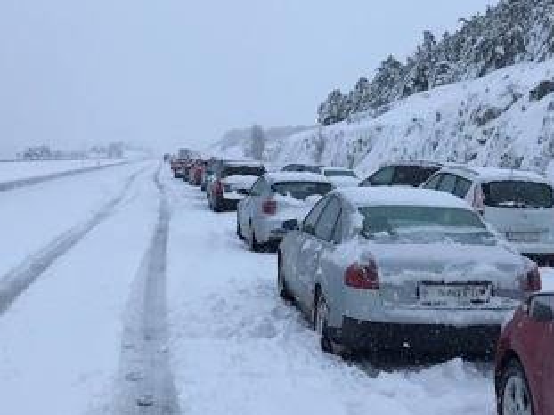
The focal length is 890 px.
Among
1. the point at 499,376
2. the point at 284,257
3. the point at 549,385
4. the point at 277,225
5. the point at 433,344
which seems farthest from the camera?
the point at 277,225

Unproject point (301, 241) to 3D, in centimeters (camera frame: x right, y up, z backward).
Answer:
(29, -38, -1010)

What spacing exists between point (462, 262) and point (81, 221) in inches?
655

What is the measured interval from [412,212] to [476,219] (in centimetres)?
64

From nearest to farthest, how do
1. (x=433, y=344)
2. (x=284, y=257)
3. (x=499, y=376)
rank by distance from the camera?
(x=499, y=376), (x=433, y=344), (x=284, y=257)

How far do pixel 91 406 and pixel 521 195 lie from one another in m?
9.36

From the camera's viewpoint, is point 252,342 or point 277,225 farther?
point 277,225

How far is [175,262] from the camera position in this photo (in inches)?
565

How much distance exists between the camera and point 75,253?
15.6m

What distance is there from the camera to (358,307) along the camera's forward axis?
745 centimetres

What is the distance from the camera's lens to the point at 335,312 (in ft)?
25.3

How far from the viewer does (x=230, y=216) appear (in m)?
25.8

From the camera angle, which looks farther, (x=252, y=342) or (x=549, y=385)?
(x=252, y=342)

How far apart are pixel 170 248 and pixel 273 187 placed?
223 cm

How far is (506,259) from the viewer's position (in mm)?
7700

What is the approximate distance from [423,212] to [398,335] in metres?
1.68

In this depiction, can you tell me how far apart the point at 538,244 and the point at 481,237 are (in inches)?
242

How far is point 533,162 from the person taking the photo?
36320 mm

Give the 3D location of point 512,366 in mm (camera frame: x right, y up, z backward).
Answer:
(1464, -986, -5514)

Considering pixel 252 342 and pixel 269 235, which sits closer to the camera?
pixel 252 342

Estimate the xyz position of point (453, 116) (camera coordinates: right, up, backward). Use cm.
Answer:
(1086, 559, -5412)

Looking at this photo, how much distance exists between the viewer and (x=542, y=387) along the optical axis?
4861mm

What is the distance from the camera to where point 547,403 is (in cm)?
477
